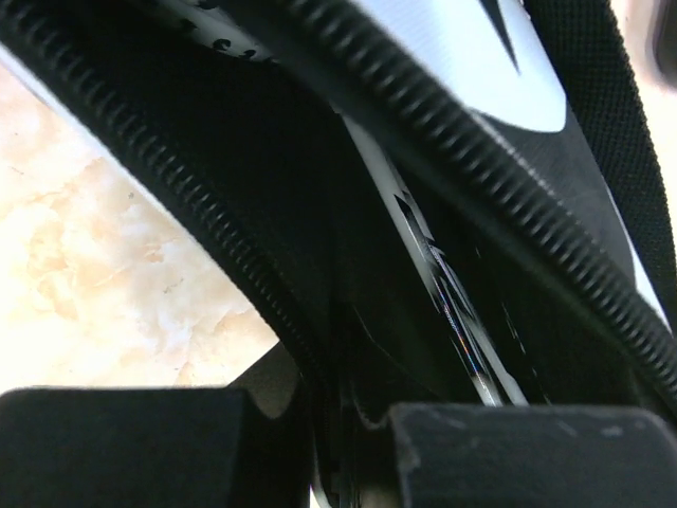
the spot at (12, 373) range from camera: 194 millimetres
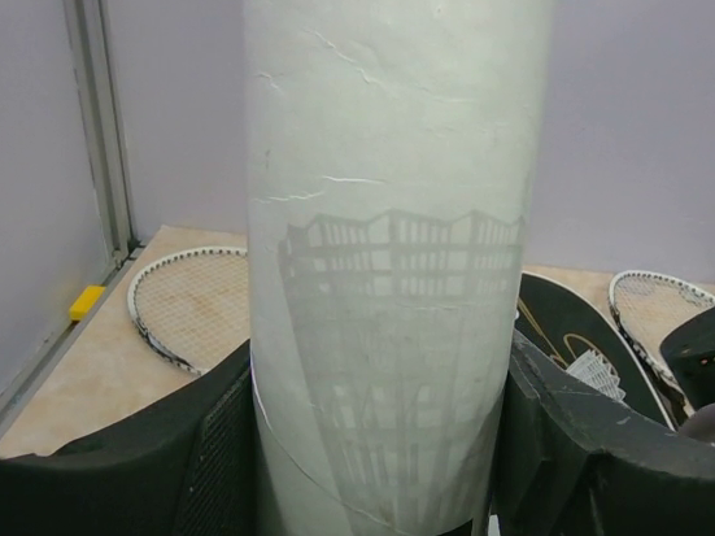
the spot at (620, 192) range from camera: 669 millimetres
